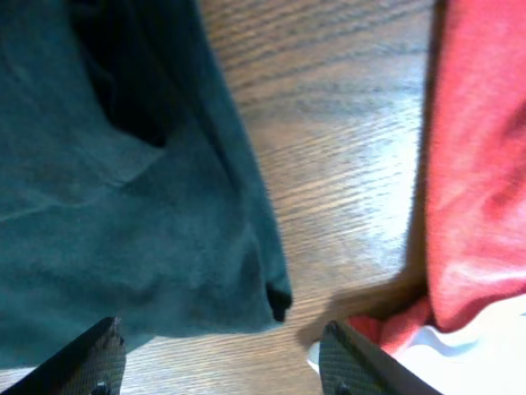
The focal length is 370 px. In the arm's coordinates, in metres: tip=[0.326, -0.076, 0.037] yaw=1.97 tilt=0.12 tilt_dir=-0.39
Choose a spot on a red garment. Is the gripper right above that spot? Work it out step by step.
Red garment: pixel (508, 148)
Spot straight below the gripper: (231, 246)
Error right in the image ≈ 0.076 m
Error up in the image ≈ 0.041 m
Image right, in the arm's axes = (cos(yaw), sin(yaw)) = (cos(1.97), sin(1.97)) = (-0.389, 0.921)
Image up, in the arm's axes = (-sin(yaw), cos(yaw)) = (-0.921, -0.389)
Move = error right × image right + error up × image up = 0.076 × (-0.389, 0.921) + 0.041 × (-0.921, -0.389) = (-0.067, 0.054) m
Target = tip + move = (0.326, -0.076) + (-0.067, 0.054) = (0.259, -0.022) m
Distance to move = √((-0.067)² + 0.054²) = 0.086 m
Lined up (within 0.02 m)? 0.086 ≥ 0.02, so no
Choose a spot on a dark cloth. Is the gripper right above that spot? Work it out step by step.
Dark cloth: pixel (68, 209)
Spot straight below the gripper: (231, 246)
Error right in the image ≈ -0.056 m
Error up in the image ≈ 0.013 m
Image right, in the arm's axes = (cos(yaw), sin(yaw)) = (cos(1.97), sin(1.97)) = (-0.389, 0.921)
Image up, in the arm's axes = (-sin(yaw), cos(yaw)) = (-0.921, -0.389)
Move = error right × image right + error up × image up = -0.056 × (-0.389, 0.921) + 0.013 × (-0.921, -0.389) = (0.010, -0.057) m
Target = tip + move = (0.326, -0.076) + (0.010, -0.057) = (0.336, -0.133) m
Distance to move = √(0.010² + (-0.057)²) = 0.058 m
Lined up (within 0.02 m)? 0.058 ≥ 0.02, so no
